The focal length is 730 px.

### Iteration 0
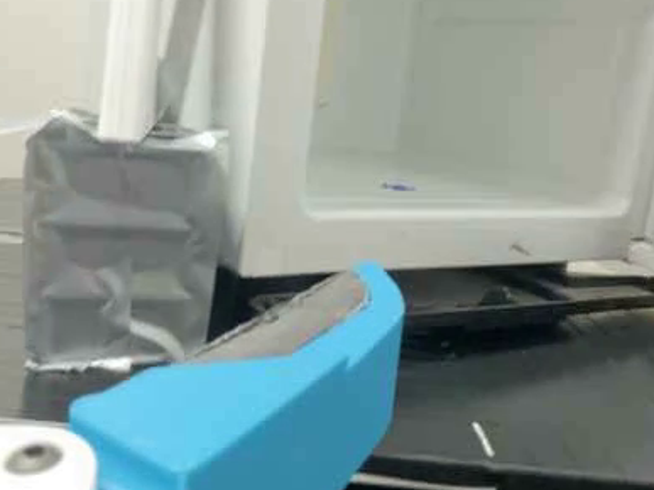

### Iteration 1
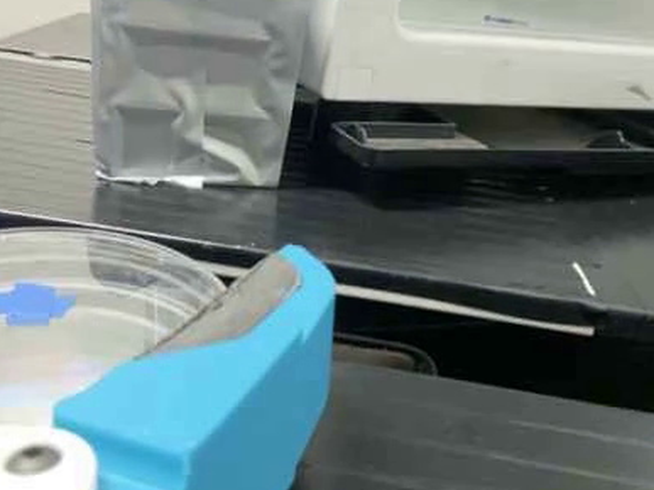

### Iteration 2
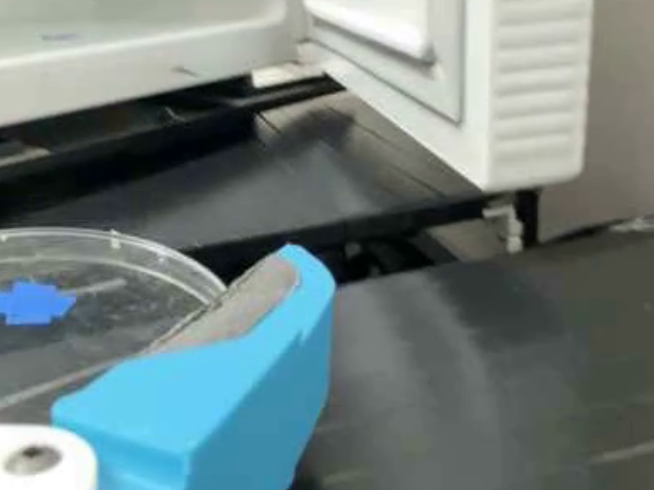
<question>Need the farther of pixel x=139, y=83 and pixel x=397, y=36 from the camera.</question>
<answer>pixel x=139, y=83</answer>
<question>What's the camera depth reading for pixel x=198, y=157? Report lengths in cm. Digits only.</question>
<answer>44.4</answer>
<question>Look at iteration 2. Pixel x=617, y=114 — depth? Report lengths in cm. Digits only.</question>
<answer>39.0</answer>
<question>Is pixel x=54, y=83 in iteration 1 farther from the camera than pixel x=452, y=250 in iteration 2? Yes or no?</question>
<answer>yes</answer>
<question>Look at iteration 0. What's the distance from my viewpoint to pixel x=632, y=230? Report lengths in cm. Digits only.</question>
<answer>54.2</answer>
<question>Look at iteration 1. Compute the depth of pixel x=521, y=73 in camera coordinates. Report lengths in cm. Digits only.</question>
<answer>39.2</answer>
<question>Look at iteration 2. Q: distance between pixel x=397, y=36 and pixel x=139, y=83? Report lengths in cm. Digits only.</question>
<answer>20.3</answer>
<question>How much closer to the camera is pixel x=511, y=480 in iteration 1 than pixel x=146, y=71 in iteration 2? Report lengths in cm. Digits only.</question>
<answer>27.1</answer>
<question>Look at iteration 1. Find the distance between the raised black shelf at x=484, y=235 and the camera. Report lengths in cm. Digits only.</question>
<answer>32.8</answer>
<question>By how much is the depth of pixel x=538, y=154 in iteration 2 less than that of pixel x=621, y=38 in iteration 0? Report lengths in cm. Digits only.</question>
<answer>27.9</answer>
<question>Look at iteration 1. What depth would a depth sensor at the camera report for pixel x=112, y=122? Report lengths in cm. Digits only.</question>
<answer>32.3</answer>
